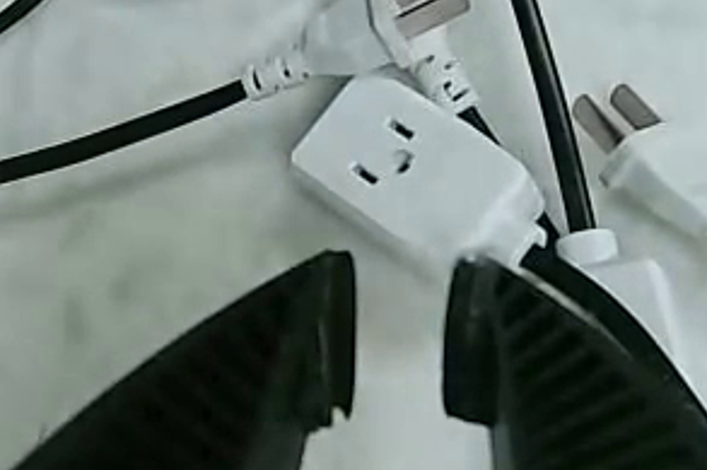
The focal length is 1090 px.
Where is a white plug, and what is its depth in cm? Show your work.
Location: (387, 157)
Edge pixels: (388, 241), (467, 123)
Size in pixels = sqrt((467 - 388)**2 + (241 - 123)**2) = 142 px
True size ~ 2.9 cm
Depth = focal length * true size / size in pixels = 1090 * 2.9 / 142 = 22.3 cm
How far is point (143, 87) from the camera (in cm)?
27.5
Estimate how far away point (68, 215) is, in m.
0.266
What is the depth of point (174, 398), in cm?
10.8
